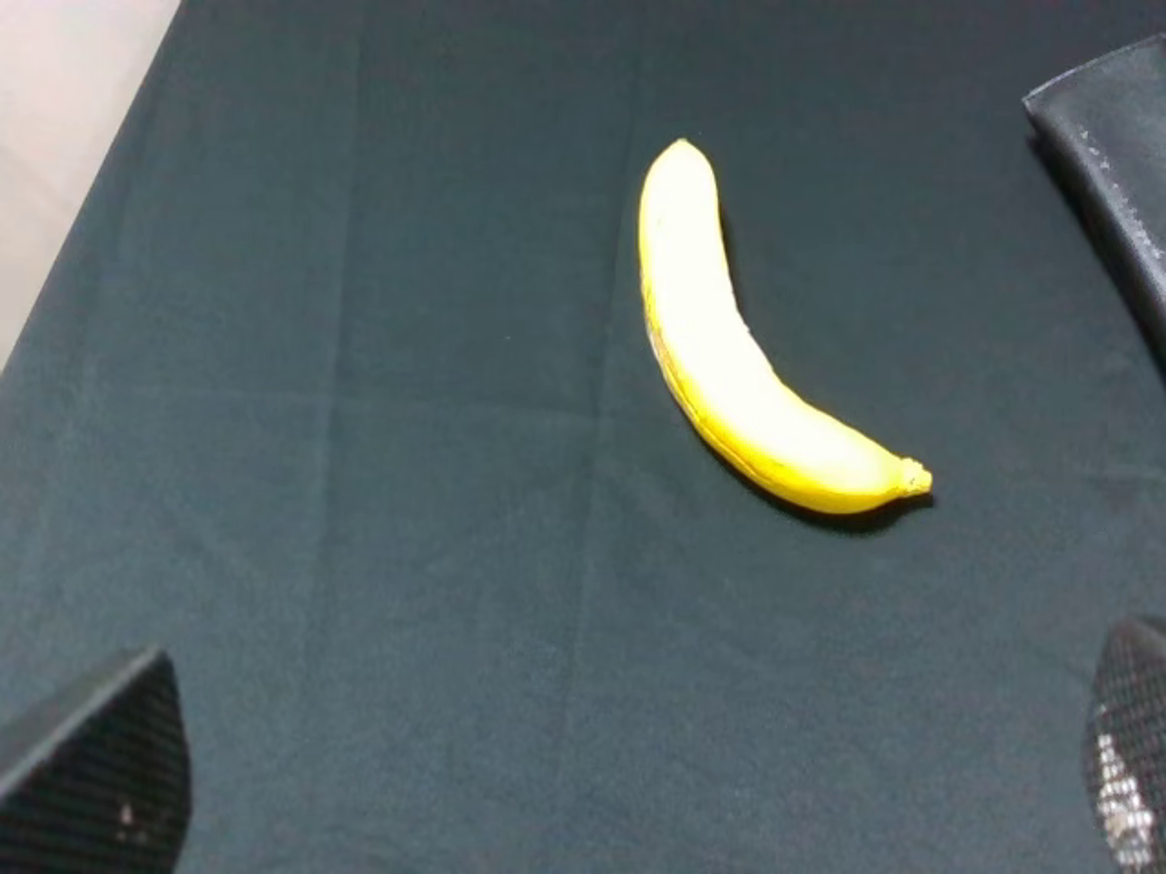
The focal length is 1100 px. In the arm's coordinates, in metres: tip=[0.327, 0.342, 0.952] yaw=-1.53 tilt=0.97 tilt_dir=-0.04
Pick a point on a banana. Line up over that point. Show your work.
Banana: at (747, 355)
Spot straight below the gripper: below the image
Offset right in the image ≈ 0.074 m
Offset up in the image ≈ 0.193 m
Image right, in the arm's axes = (cos(yaw), sin(yaw)) = (cos(-1.53), sin(-1.53)) = (0.041, -0.999)
Image up, in the arm's axes = (-sin(yaw), cos(yaw)) = (0.999, 0.041)
Move = offset right × image right + offset up × image up = 0.074 × (0.041, -0.999) + 0.193 × (0.999, 0.041) = (0.196, -0.066) m
New position = tip + move = (0.327, 0.342) + (0.196, -0.066) = (0.523, 0.276) m
Length of the move = √(0.196² + (-0.066)²) = 0.207 m
Lined up to begin with (within 0.02 m)? 0.207 ≥ 0.02, so no
